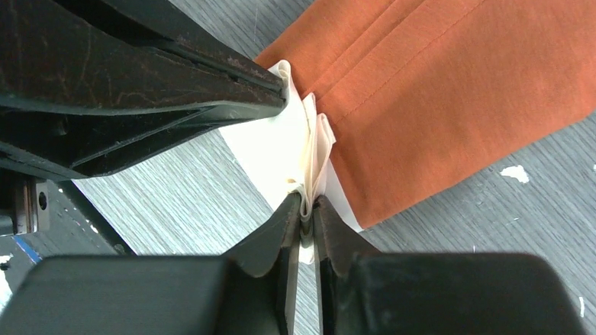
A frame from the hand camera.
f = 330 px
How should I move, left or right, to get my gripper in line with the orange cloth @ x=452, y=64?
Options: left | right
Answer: right
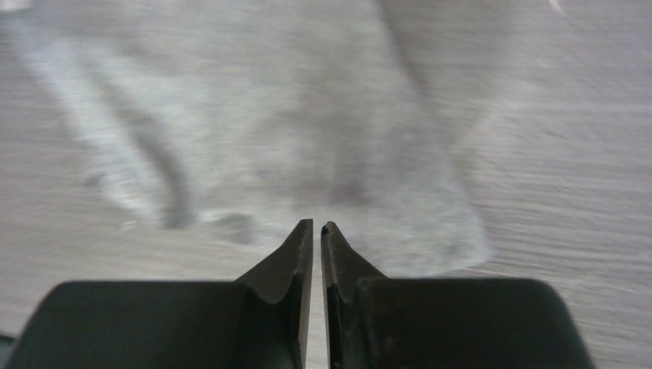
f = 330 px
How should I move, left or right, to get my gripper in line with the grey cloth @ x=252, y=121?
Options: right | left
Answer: left
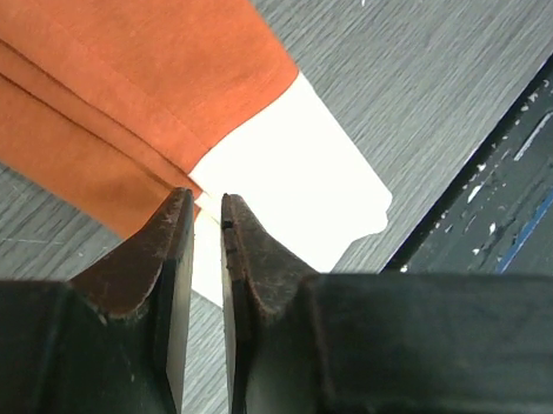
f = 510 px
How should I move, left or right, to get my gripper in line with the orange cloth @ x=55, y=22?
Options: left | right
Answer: left
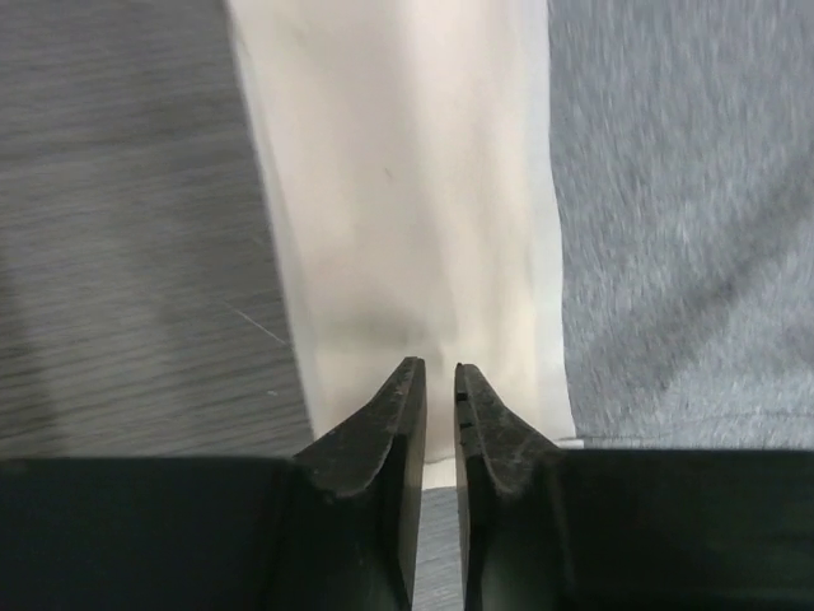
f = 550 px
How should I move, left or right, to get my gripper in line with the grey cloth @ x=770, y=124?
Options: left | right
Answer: right
